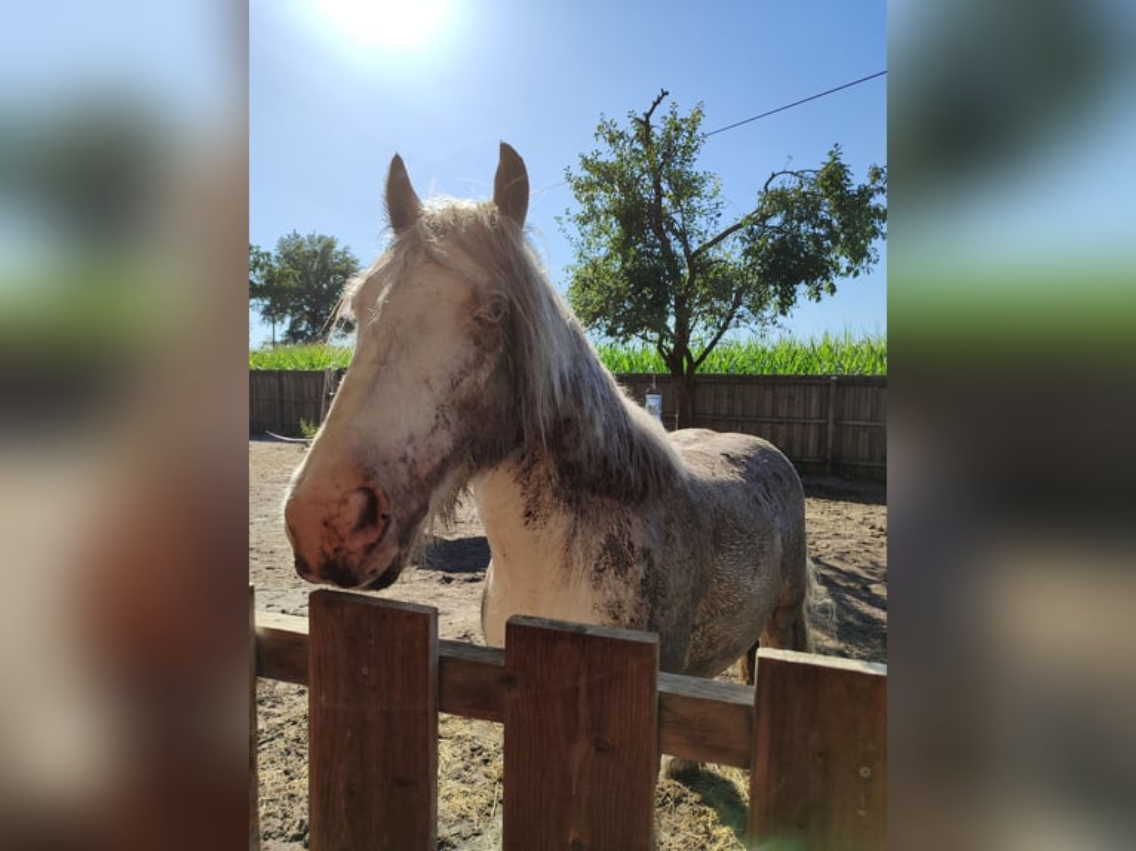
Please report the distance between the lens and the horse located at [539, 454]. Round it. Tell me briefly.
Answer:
The horse located at [539, 454] lies at roughly 1.4 m from the camera.
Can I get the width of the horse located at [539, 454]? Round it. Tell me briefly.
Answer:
The horse located at [539, 454] is roughly 0.6 m across.
